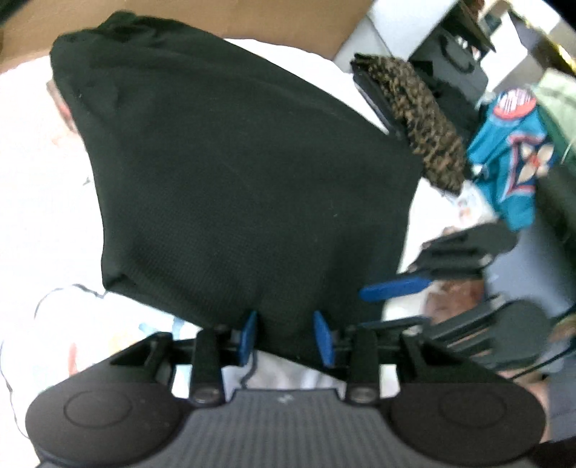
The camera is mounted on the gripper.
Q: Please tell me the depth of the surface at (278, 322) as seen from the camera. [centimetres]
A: Somewhere near 17.8 cm.
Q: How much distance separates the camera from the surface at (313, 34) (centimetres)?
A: The surface at (313, 34) sits about 38.6 cm away.
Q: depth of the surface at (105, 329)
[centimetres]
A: About 13.2 cm.
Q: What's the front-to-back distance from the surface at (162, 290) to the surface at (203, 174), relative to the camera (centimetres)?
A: By about 4.5 cm.
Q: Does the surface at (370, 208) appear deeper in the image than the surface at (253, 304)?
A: yes
